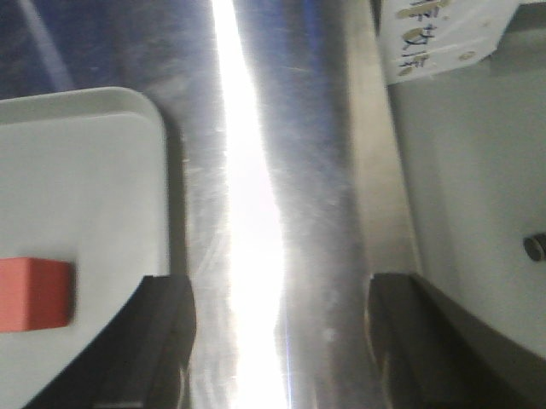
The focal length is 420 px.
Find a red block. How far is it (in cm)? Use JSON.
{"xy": [33, 294], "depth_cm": 21.1}
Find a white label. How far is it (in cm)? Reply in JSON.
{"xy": [444, 35], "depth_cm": 98.1}
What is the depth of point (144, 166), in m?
0.252
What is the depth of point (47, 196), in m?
0.257
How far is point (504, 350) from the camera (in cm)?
7.6
